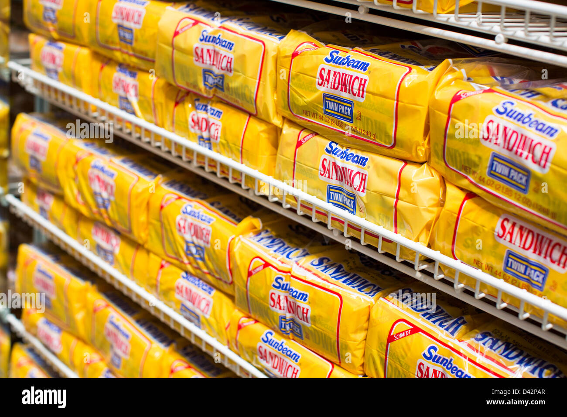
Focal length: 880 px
**Question:** What's the camera depth reading for the twin pack bread package seen at x=364, y=90?
**Answer:** 1.22 m

**Question:** Distance of the white wire shelf seen at x=134, y=292 from camera < 0.99 m?
**Answer:** No

**Question:** Is the camera closer to the spot at pixel x=97, y=71 than to the spot at pixel x=371, y=319?
**Answer:** No

**Question:** is the spot at pixel x=54, y=134 behind the spot at pixel x=488, y=271 depth-wise
**Answer:** Yes

**Question:** distance from the twin pack bread package seen at x=364, y=90 to the white wire shelf seen at x=134, y=292?
**Answer:** 0.70 m

**Question:** Roughly how far is the spot at pixel x=371, y=319 from the spot at pixel x=97, y=71 in the actual scene?
**Answer:** 0.77 m

